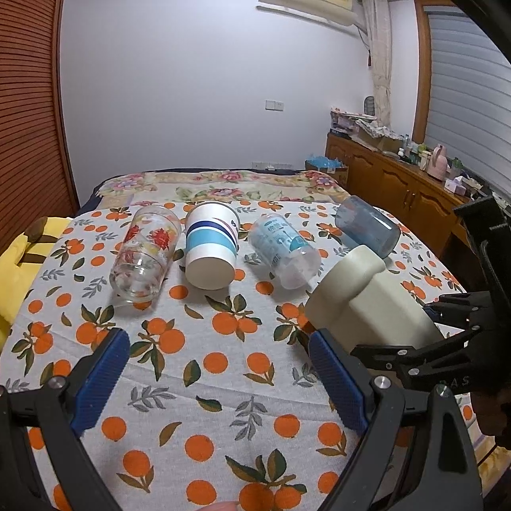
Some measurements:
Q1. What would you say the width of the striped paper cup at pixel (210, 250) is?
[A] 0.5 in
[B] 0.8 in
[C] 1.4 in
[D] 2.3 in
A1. D

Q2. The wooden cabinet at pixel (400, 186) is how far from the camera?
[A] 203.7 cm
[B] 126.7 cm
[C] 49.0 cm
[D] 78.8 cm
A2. B

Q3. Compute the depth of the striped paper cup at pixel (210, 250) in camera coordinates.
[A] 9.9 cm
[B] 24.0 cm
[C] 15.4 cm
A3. B

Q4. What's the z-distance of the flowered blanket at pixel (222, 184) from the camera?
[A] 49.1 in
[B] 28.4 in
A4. A

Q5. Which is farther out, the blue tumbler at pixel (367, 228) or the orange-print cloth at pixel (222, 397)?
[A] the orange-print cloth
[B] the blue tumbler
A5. B

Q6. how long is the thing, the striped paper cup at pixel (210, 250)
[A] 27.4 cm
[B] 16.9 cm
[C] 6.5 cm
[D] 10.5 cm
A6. D

